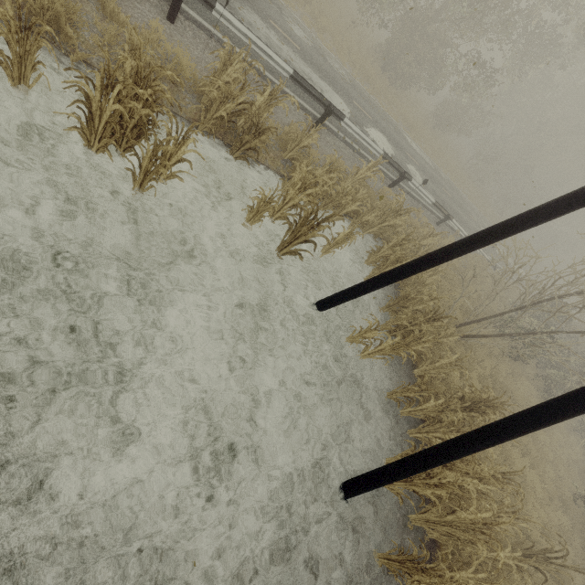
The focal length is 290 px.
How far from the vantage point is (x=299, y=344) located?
21.0ft

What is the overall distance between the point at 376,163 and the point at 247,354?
23.2 ft

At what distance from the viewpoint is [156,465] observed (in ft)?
12.7

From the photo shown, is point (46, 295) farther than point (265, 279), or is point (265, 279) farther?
point (265, 279)

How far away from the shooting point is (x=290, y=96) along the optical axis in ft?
20.6

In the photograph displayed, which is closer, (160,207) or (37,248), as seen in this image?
(37,248)

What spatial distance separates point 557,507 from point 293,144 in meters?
16.8

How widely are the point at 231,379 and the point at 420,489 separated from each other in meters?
3.95

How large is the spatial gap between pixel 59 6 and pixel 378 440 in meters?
9.98

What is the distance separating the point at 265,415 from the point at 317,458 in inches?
54.3

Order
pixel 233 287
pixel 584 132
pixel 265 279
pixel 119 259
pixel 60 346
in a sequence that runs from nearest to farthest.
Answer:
pixel 60 346, pixel 119 259, pixel 233 287, pixel 265 279, pixel 584 132

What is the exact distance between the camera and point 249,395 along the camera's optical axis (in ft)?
16.9

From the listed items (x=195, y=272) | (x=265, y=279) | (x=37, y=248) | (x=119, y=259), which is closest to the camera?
(x=37, y=248)

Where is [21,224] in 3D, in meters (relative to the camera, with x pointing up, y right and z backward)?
(0.93, -3.70, -3.99)

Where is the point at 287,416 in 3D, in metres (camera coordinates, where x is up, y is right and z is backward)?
(-2.31, -0.09, -5.46)

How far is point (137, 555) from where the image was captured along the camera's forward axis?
3410 mm

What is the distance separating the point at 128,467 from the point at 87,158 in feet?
16.0

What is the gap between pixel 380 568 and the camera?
540 centimetres

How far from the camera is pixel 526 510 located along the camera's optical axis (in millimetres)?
9703

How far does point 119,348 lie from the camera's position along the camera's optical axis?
4145mm

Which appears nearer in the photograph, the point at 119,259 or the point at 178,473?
the point at 178,473

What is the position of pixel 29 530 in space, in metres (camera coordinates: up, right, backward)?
(-2.42, -2.68, -2.98)

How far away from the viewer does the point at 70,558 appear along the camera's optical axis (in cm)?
308
